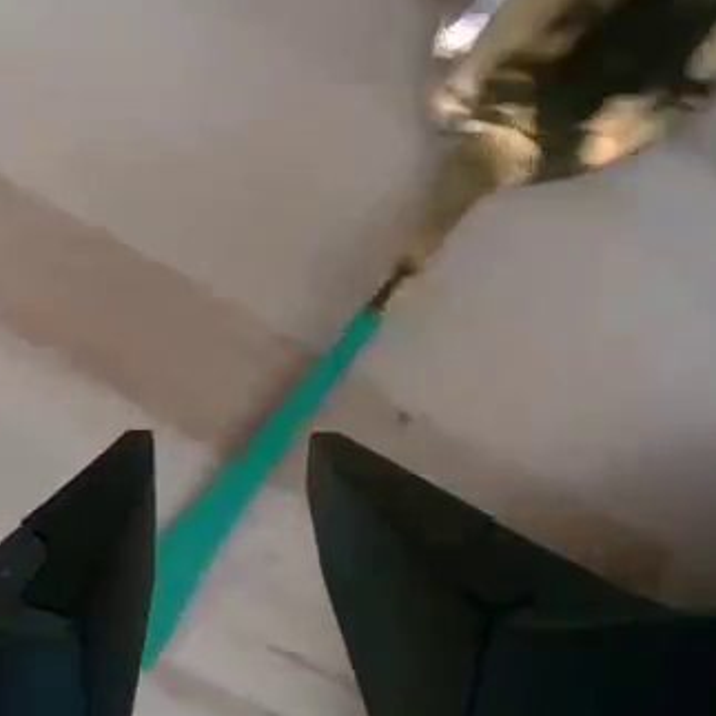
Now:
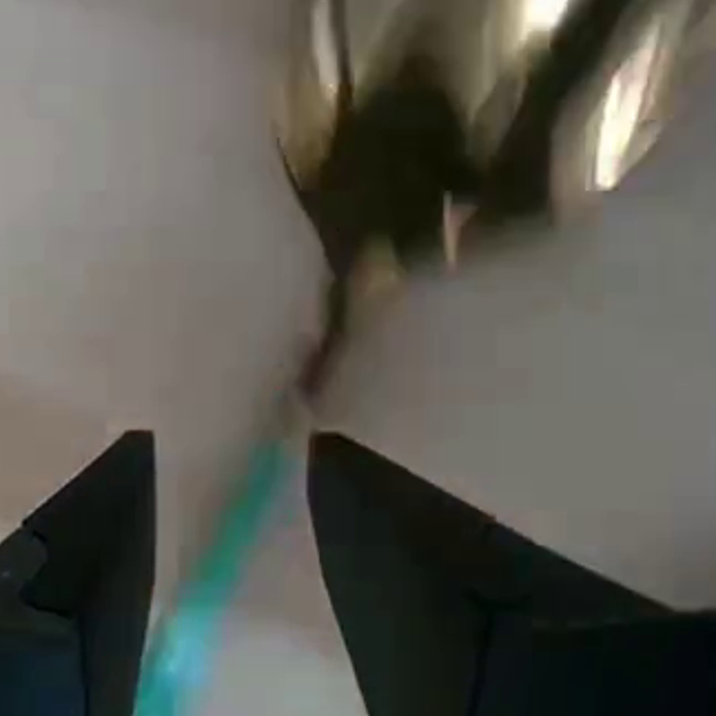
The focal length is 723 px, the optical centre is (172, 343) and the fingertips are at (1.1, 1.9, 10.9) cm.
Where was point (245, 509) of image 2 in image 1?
[312, 386]
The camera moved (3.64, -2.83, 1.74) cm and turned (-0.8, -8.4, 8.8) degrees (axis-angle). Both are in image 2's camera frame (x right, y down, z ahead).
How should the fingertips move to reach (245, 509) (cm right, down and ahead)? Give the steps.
Same point in image 1: (312, 386)
Lens distortion: small
Without the rotation = (312, 386) rotated by (0.8, 8.4, -8.8) degrees = (430, 346)
Shift in x = 430 - 245 = 185 px
Pixels from centre = 430 - 172 = 258 px
Depth = (focal length * move right - pixels from centre * move ahead) / shift = (723 * 3.64 - 258 * 1.74) / 185 = (2631.72 - 448.92) / 185 = 2182.8 / 185 = 11.8 cm
Right of the camera = (x - centre x) * depth / focal length = (245 - 172) * 11.8 / 723 = 1.2 cm
Down from the camera = (y - centre y) * depth / focal length = (509 - 343) * 11.8 / 723 = 2.7 cm
From the fingertips = (right, down, depth) - fingertips = (1.2, 2.7, 11.8) - (1.1, 1.9, 10.9) = (0.1, 0.8, 0.9) cm
Between the fingers? maybe
